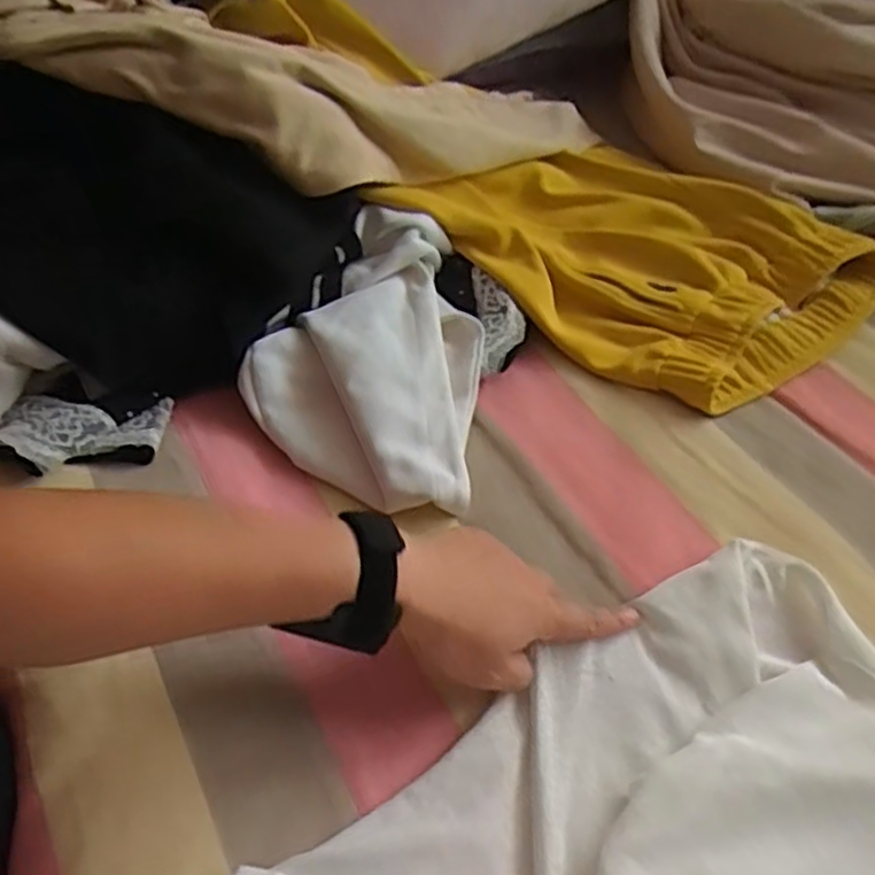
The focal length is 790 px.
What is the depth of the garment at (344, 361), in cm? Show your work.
Endpoints: (375, 206), (375, 509)
Real size ≈ 25.0 cm
Apparent size = 509 - 206 = 303 px
Depth = focal length · real size / apparent size = 790 · 25.0 / 303 = 65.2 cm
